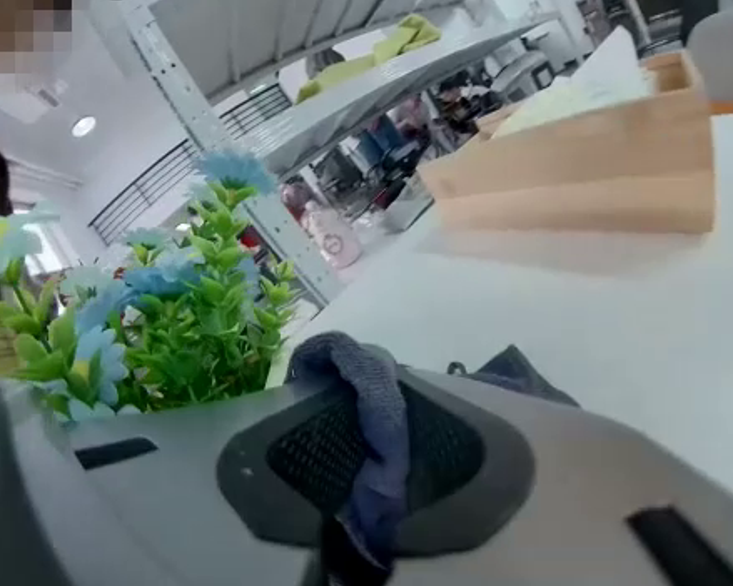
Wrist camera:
1. Estimate the real-world distance between the dark blue cloth at column 371, row 429 and the spot at column 269, row 403. Use centimeters. Reply in plain English.
Around 3.7 centimetres, point to point.
2. Please report the distance between the lens and the dark blue cloth at column 371, row 429. Use centimeters. Reply in plain English.
Maybe 8.9 centimetres.
3. In this picture, how far from the camera is the spot at column 246, row 94, in centimeters? Reply in plain English.
Around 505.2 centimetres.
4. dist the spot at column 576, row 237 to the spot at column 179, row 206, in centimeters? Reply in plain English.
Best guess: 690.9 centimetres.
